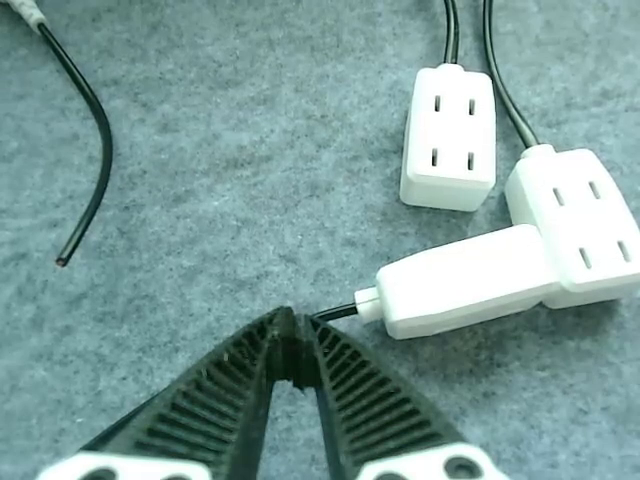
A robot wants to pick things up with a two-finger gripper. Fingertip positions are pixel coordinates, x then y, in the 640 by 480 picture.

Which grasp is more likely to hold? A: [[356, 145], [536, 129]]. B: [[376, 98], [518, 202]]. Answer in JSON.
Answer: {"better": "A", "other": "blocked"}

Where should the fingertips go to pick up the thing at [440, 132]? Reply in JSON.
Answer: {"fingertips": [[376, 138], [516, 149]]}

